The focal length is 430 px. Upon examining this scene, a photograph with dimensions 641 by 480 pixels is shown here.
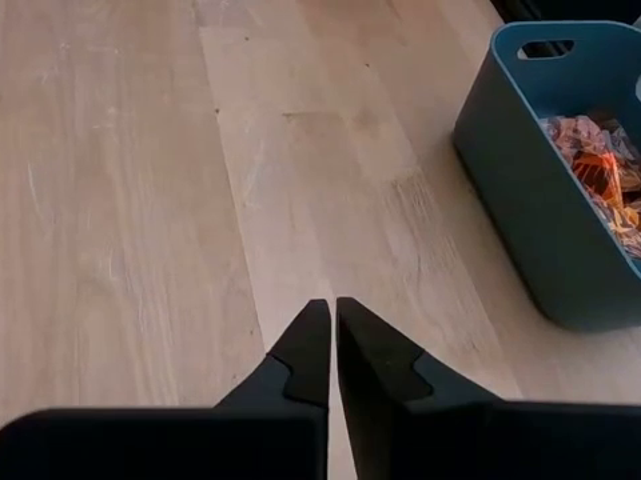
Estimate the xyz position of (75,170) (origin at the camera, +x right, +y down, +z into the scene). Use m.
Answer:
(-0.152, -0.044, 0.255)

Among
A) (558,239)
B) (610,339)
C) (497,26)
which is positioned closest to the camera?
(558,239)

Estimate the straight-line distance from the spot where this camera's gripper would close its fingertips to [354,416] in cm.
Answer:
3.1

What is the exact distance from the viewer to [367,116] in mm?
337

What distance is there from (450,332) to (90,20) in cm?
34.5

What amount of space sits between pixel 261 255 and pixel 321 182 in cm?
7.1

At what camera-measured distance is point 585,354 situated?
0.280 meters

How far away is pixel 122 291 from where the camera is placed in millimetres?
228

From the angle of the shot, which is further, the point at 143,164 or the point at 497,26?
the point at 497,26

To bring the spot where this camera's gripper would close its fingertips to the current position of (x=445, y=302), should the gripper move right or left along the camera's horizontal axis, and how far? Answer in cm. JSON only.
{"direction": "right", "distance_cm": 7.5}

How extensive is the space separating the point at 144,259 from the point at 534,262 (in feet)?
0.774

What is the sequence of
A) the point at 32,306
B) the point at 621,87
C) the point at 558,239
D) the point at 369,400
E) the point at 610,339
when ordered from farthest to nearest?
the point at 621,87 → the point at 610,339 → the point at 558,239 → the point at 32,306 → the point at 369,400

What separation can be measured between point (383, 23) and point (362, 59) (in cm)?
6.0

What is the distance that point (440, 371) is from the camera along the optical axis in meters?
0.070

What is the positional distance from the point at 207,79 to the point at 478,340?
0.853 ft

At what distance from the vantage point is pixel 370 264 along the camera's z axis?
27.4 centimetres

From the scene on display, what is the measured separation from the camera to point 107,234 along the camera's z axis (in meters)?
0.241

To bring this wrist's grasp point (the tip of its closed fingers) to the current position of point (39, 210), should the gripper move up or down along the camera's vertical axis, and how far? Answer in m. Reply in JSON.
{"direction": "up", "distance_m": 0.037}

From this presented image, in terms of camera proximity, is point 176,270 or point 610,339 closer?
point 176,270

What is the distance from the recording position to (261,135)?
0.303 m

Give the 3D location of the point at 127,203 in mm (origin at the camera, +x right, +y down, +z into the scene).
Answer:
(-118, -22, 253)

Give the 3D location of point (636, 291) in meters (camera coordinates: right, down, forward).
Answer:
(0.151, 0.025, 0.218)

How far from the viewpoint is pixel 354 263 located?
0.272 metres

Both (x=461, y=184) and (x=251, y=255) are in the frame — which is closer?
(x=251, y=255)

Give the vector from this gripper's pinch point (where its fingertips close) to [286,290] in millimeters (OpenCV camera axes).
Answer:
(-22, 10, 142)

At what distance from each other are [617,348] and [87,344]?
0.317m

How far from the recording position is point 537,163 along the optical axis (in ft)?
0.844
